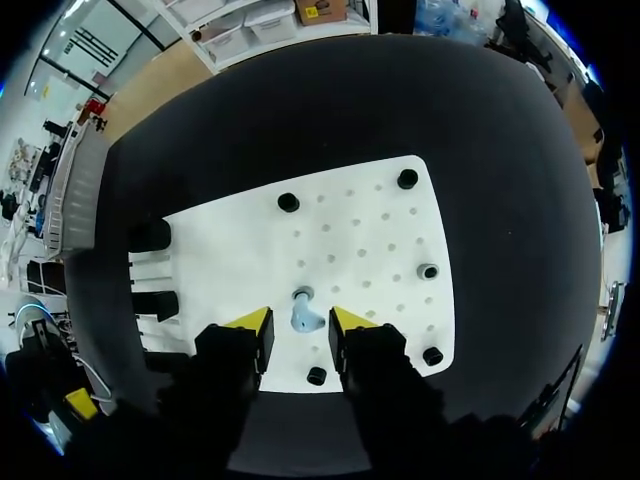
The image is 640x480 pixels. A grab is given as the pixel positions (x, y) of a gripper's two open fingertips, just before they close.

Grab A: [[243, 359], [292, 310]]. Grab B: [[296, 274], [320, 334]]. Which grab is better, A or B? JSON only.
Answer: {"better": "B", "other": "finger_hits_object"}

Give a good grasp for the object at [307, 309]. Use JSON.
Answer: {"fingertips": [[282, 335], [342, 273]]}

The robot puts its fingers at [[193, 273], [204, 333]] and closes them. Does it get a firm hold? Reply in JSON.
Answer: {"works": false, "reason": "misses"}

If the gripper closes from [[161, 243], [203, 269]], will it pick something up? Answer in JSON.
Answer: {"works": false, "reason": "misses"}

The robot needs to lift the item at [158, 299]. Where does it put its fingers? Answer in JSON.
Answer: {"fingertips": [[156, 287], [199, 316]]}

